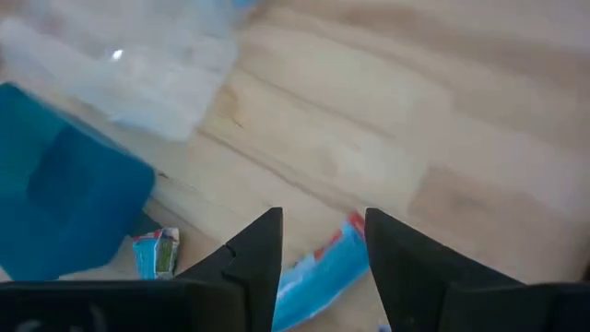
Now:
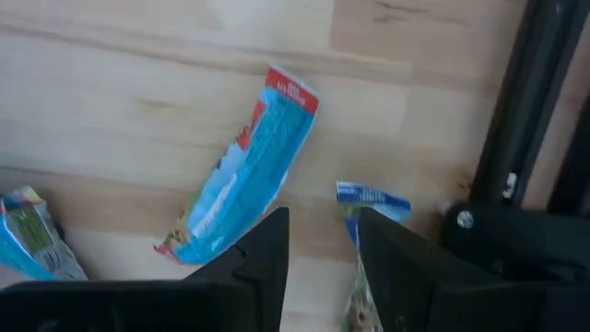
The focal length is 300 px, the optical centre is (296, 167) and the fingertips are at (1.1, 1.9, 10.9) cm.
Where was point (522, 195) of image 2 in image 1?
out of view
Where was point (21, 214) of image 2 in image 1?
[165, 243]
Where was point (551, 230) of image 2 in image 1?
out of view
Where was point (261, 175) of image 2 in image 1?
[320, 285]
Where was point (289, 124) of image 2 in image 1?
[354, 255]
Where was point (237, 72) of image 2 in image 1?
[332, 206]
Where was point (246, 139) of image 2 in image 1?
[321, 254]
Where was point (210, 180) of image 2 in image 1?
[284, 274]
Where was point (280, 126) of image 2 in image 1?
[347, 254]
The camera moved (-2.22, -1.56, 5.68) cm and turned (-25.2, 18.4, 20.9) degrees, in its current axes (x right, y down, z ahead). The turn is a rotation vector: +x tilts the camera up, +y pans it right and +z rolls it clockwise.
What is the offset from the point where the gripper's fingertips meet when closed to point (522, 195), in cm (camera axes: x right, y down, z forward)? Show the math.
In image 1: out of view, so can't triangulate
Depth by eye ~ 18.3 cm
Right of the camera = (x - centre x) * depth / focal length = (522 - 296) * 18.3 / 300 = 13.8 cm
Down from the camera = (y - centre y) * depth / focal length = (195 - 167) * 18.3 / 300 = 1.7 cm
From the fingertips = (right, down, depth) - fingertips = (13.8, 1.7, 18.3) - (1.1, 1.9, 10.9) = (12.7, -0.2, 7.4) cm
Between the fingers? no
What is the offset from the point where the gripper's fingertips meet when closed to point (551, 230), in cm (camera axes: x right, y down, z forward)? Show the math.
In image 1: out of view, so can't triangulate
Depth by eye ~ 18.0 cm
Right of the camera ~ 15.5 cm
Down from the camera ~ 3.8 cm
From the fingertips = (right, down, depth) - fingertips = (15.5, 3.8, 18.0) - (1.1, 1.9, 10.9) = (14.4, 1.9, 7.1) cm
Between the fingers? no
